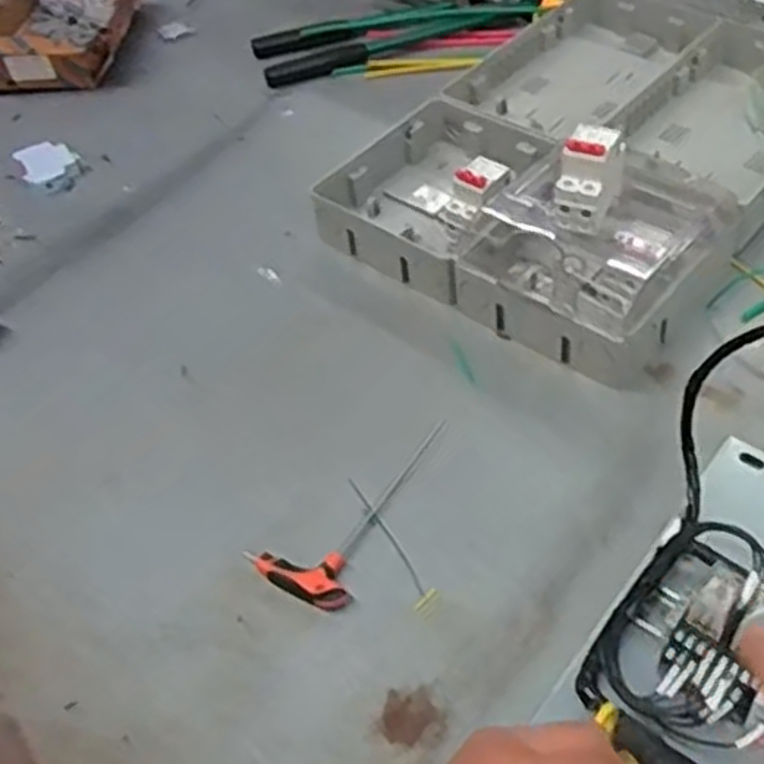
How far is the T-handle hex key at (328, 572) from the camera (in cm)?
71.1
